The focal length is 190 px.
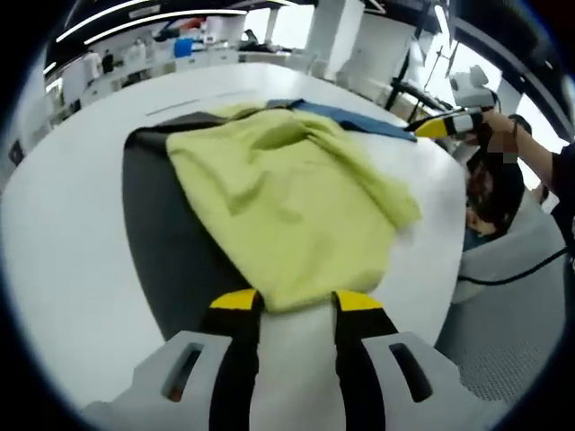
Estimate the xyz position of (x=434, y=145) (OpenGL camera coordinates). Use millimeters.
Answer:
(472, 231, -493)

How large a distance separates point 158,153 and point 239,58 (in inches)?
104.01

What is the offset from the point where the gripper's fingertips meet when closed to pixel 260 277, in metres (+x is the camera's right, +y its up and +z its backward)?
(-0.021, 0.006, -0.003)

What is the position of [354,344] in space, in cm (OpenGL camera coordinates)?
(2.4, -5.3, -6.2)

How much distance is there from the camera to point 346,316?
0.272ft

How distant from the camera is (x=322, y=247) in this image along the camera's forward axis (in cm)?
15.9

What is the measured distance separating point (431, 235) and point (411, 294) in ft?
0.33

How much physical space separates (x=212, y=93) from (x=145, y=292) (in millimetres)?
482

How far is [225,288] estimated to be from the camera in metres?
0.12

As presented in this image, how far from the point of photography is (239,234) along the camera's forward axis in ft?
0.48

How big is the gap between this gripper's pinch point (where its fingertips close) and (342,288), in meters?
0.04

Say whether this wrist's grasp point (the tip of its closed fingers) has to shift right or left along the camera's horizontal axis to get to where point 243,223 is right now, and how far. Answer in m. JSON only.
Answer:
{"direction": "left", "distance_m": 0.041}

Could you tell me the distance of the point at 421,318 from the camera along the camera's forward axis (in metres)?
0.13

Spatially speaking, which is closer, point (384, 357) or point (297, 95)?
point (384, 357)

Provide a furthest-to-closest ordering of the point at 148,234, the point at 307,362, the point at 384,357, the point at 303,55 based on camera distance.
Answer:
the point at 303,55 → the point at 148,234 → the point at 307,362 → the point at 384,357

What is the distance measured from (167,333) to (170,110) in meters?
0.42

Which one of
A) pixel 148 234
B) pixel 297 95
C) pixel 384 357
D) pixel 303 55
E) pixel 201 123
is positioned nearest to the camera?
pixel 384 357

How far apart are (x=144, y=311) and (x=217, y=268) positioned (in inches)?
2.82

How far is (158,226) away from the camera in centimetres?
14.1

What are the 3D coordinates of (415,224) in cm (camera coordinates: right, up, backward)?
(15.4, -1.3, -21.0)

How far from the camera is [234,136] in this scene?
236mm

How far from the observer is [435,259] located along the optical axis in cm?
18.0

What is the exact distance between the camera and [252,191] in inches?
7.01

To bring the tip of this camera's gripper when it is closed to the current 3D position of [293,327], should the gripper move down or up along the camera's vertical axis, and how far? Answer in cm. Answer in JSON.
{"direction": "down", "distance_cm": 2.7}

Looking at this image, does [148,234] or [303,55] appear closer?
[148,234]

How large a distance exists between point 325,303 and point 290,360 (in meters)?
0.05

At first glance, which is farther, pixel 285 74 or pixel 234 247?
pixel 285 74
